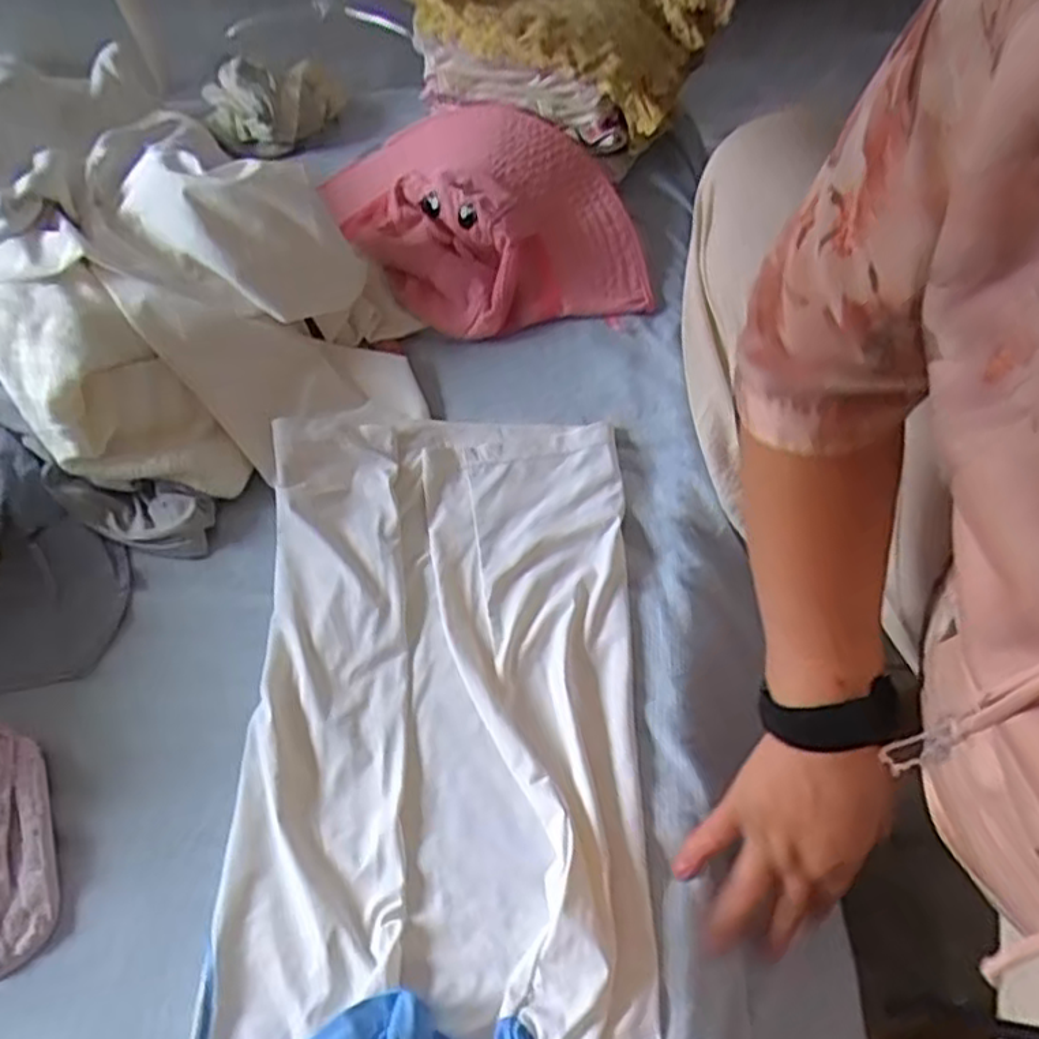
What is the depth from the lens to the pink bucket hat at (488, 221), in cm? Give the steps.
Opposite edges: (335, 219), (631, 219)
Real size parallel to the image plane ≈ 25.8 cm
Size in pixels = 631 − 335 = 296 px
Focal length ≈ 850 px
Distance from the camera = focal length × real size ÷ size in pixels = 850 × 25.8 ÷ 296 = 74.1 cm
